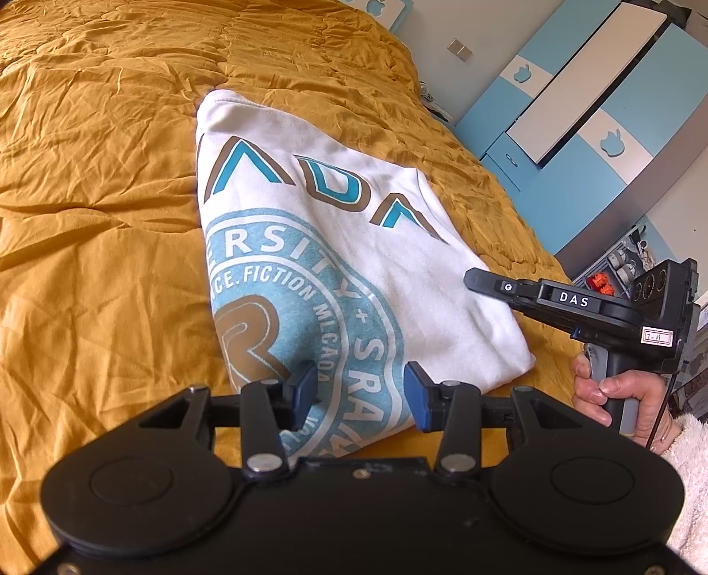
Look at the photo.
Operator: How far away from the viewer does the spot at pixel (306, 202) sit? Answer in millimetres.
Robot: 225 millimetres
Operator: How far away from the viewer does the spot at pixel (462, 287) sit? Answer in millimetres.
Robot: 274 millimetres
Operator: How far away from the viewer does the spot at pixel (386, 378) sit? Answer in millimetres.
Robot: 189 millimetres
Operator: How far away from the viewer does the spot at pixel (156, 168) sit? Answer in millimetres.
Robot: 220 millimetres
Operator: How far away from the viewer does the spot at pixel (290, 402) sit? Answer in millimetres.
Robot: 100 millimetres
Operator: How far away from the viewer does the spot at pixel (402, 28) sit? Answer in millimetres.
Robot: 1441 millimetres
